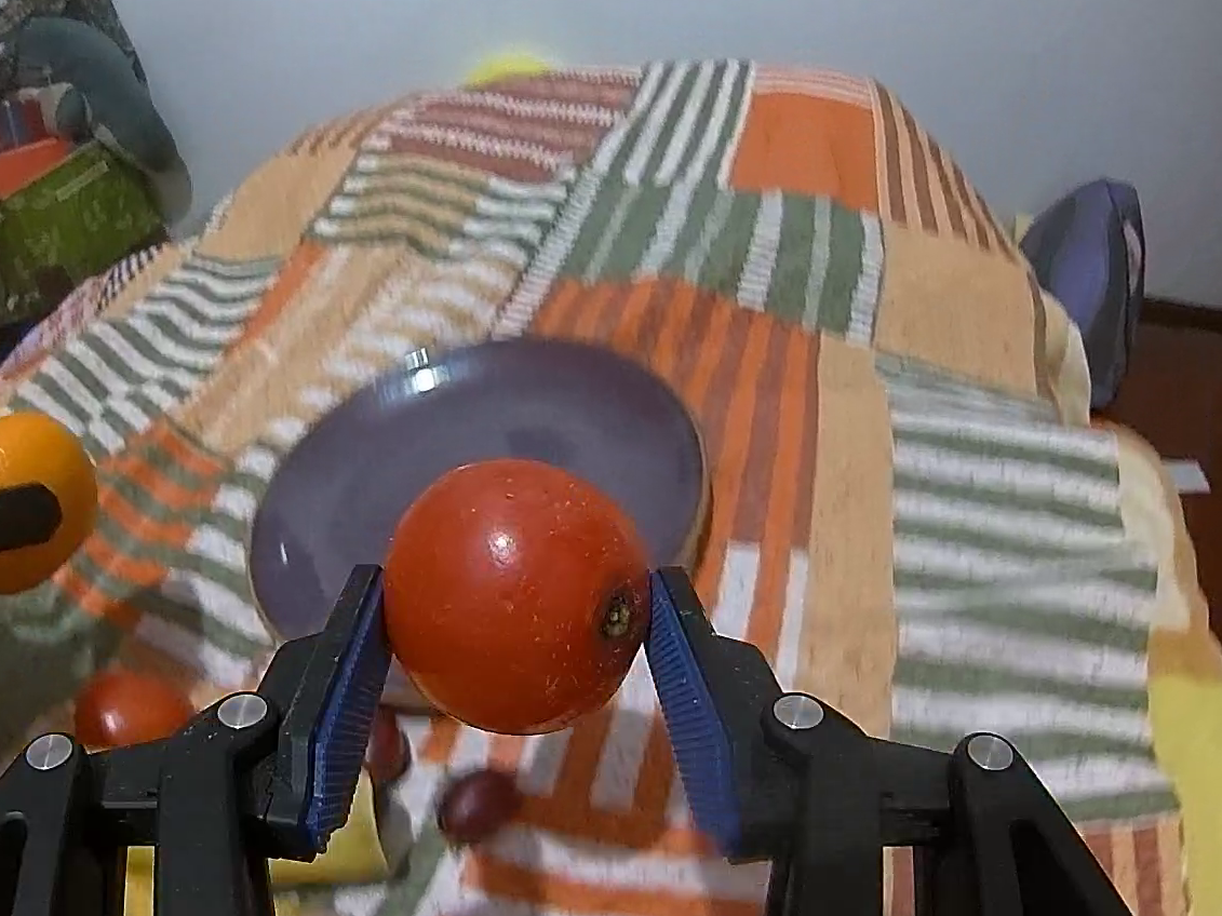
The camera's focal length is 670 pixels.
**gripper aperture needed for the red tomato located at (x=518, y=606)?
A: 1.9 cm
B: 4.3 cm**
B: 4.3 cm

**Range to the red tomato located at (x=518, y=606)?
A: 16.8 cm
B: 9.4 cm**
B: 9.4 cm

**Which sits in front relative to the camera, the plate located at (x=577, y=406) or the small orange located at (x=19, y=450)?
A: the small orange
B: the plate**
A: the small orange

